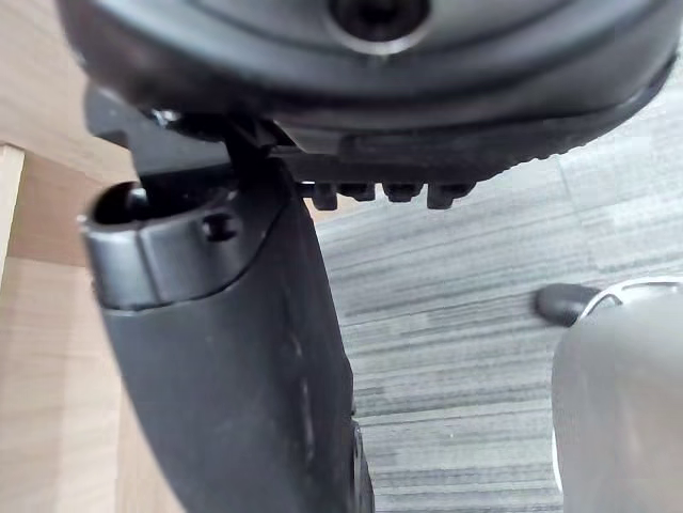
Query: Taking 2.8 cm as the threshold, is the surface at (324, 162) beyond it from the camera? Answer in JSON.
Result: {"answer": true}
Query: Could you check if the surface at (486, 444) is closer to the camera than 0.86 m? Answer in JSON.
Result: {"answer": true}
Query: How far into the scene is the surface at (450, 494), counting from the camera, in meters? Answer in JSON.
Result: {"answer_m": 0.521}
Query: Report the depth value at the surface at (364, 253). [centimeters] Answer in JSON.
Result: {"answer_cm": 65.5}
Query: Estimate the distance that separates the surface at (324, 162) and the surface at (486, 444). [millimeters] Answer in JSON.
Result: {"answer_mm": 591}
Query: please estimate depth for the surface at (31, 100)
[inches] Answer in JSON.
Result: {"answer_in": 10.6}
